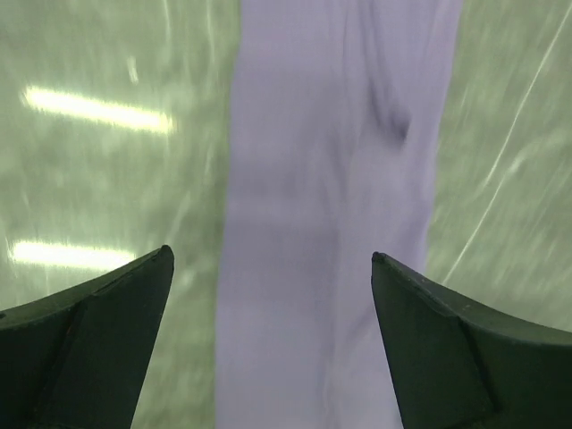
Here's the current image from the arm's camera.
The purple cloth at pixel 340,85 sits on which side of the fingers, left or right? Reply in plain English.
I'd say right.
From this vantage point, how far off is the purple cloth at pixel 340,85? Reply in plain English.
Close to 331 millimetres.
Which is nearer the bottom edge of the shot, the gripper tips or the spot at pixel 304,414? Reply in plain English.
The spot at pixel 304,414 is closer to the bottom edge than the gripper tips.
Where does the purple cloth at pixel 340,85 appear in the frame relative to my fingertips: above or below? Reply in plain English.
In the frame, the purple cloth at pixel 340,85 is above the fingertips.
